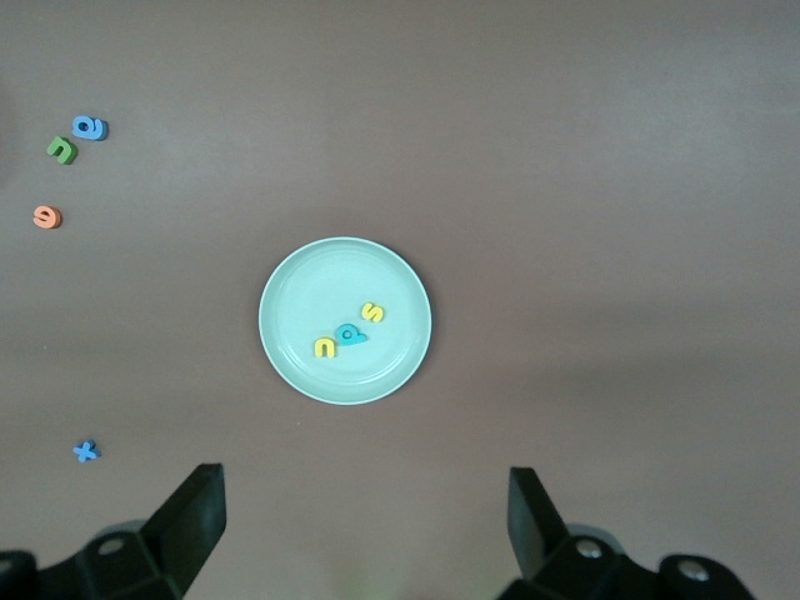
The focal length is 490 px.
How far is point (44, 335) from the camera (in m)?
0.594
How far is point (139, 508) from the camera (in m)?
0.640
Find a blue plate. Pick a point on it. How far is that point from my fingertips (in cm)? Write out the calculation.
Where the fingertips would meet: at (371, 478), depth ≈ 16.4 cm
Blue plate: at (318, 290), depth ≈ 57.1 cm
Ahead = object depth − fingertip depth = 57.1 − 16.4 = 40.7 cm
Right of the fingertips ≈ -9.0 cm
Down from the fingertips ≈ -7.3 cm
Straight-line distance = √(ahead² + right² + down²) = √(40.7² + (-9.0)² + (-7.3)²) = 42.3 cm
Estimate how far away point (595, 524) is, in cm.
62.9
